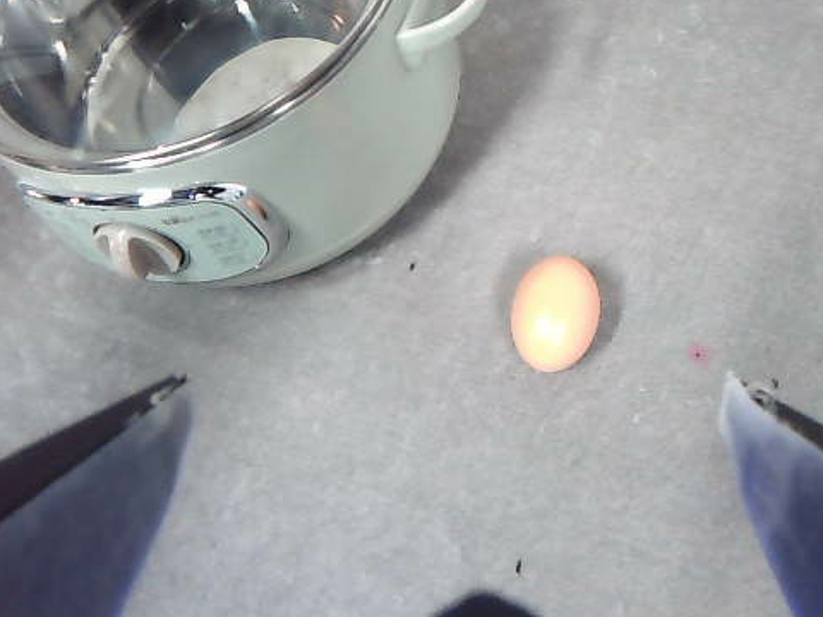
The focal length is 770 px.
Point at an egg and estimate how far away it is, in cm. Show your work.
Pixel: (554, 314)
Opposite edges: (556, 256), (556, 371)
Size in pixels = 371 - 256 = 115 px
Actual size ≈ 5.6 cm
Distance from the camera = focal length · actual size / size in pixels = 770 · 5.6 / 115 = 37.5 cm
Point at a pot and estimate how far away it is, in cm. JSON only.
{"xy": [360, 149], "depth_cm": 36.4}
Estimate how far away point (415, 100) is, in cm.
38.2
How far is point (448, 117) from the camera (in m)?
0.423
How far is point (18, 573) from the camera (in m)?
0.084
